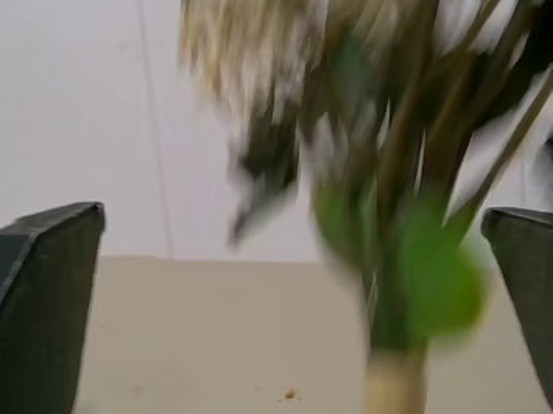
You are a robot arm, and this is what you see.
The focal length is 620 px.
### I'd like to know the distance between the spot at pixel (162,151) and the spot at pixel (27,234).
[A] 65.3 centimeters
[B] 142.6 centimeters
A

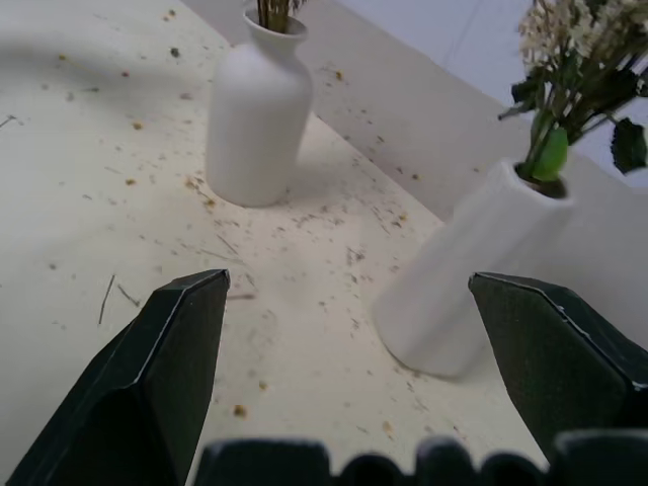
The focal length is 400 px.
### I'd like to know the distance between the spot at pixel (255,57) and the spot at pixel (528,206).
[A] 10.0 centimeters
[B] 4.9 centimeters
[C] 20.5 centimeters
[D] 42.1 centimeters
C

